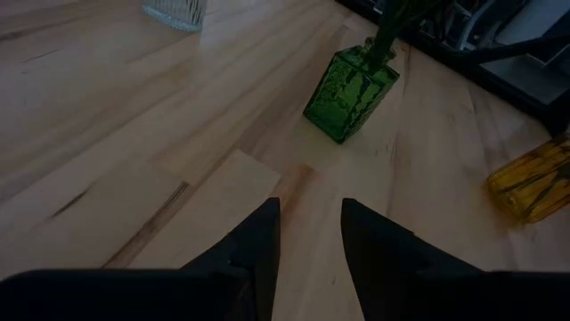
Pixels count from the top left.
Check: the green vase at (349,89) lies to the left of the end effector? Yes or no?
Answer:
no
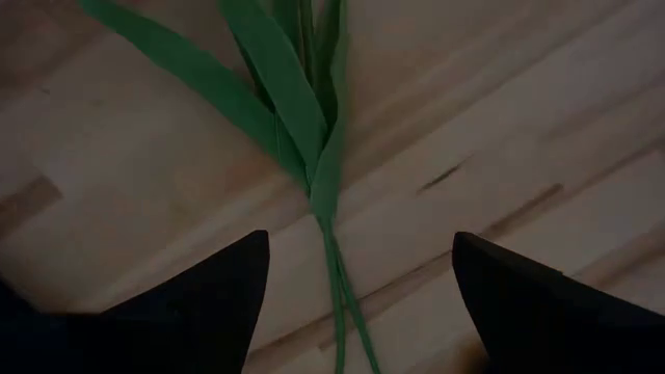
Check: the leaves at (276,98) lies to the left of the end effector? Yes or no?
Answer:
yes
